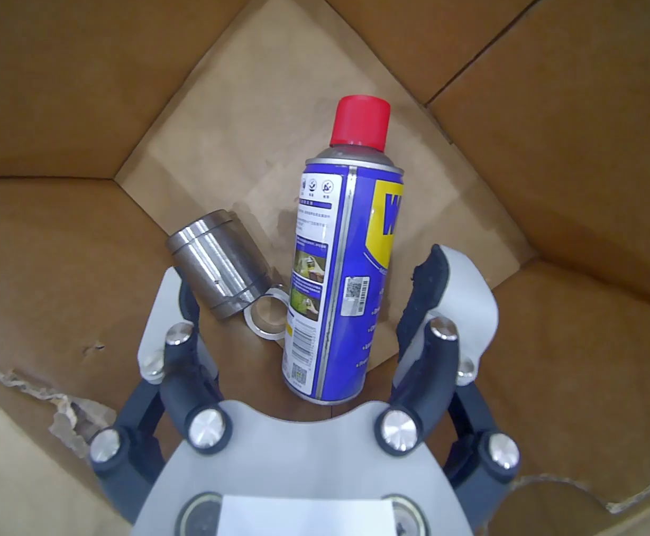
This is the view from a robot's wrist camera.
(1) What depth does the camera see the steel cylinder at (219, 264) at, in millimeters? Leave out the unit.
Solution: 173
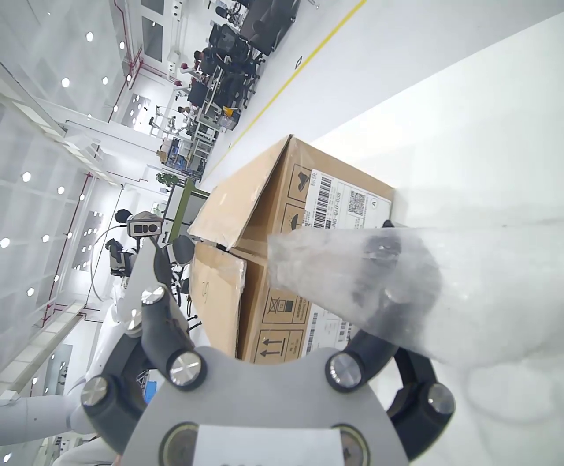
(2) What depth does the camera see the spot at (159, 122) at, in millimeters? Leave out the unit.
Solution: 5894
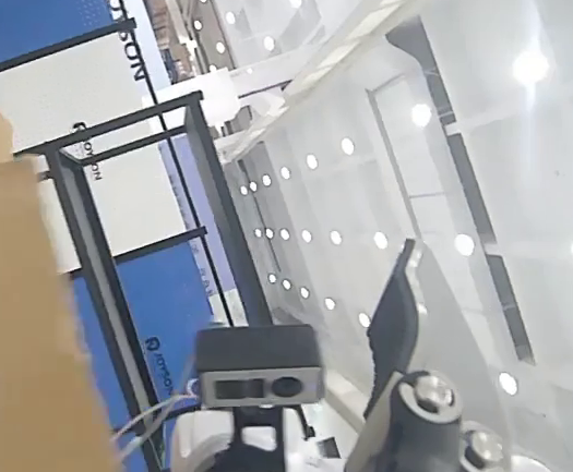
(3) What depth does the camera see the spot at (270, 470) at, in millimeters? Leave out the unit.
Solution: 312
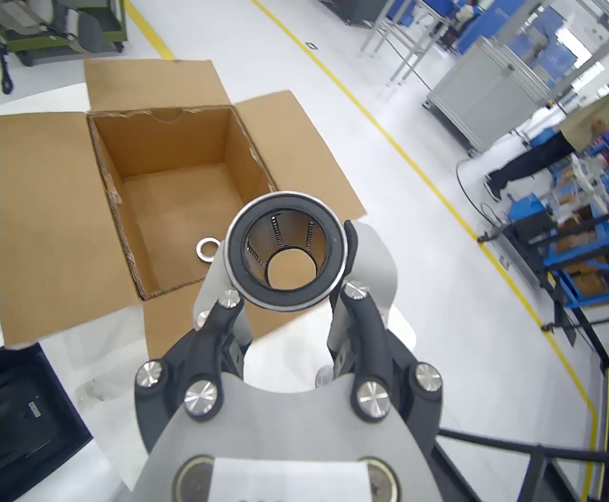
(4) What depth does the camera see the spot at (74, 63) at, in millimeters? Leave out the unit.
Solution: 1164
